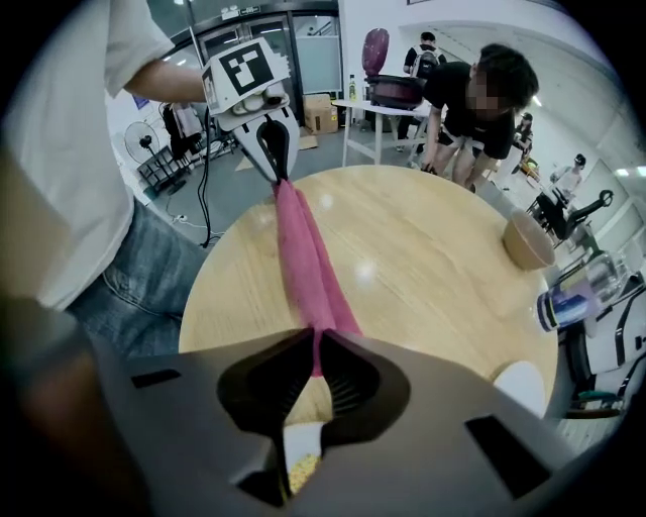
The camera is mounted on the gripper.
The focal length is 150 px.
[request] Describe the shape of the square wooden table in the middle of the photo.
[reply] The table is not square; it is round.
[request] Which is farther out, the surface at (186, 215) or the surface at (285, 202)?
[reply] The surface at (186, 215)
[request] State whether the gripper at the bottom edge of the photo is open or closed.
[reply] Closed on some fabric
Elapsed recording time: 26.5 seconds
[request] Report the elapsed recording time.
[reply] The elapsed recording time is 26.5 seconds.
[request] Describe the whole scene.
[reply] A pink cloth is stretched between two grippers over a light wooden table in a bright indoor workspace. A person in a white shirt and jeans stands on the left, and someone in dark clothing leans forward on the far side of the table. More people, chairs and equipment are visible in the background.
